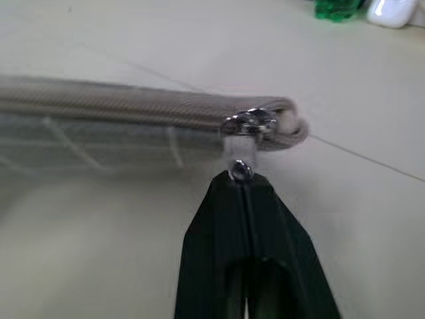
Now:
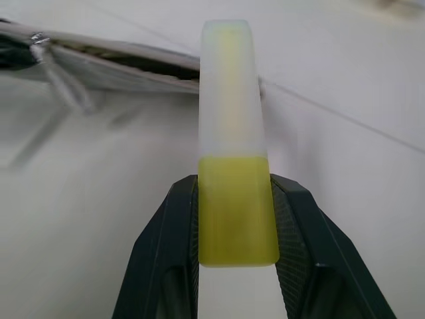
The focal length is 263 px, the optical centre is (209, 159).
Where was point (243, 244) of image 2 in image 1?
moved
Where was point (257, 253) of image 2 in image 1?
moved
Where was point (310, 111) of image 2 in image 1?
[395, 183]
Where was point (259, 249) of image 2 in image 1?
moved
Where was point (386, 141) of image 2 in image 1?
out of view
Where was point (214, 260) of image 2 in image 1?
moved
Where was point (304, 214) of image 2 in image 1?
on the gripper
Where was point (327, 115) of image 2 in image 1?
[421, 188]
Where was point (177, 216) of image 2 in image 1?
on the gripper
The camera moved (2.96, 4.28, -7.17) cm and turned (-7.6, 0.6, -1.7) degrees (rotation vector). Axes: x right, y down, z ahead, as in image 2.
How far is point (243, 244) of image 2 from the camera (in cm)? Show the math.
In image 1: it moved, so can't triangulate
Depth by eye ≈ 7.9 cm
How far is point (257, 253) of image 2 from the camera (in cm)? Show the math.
In image 1: it moved, so can't triangulate
Depth by eye ≈ 7.8 cm
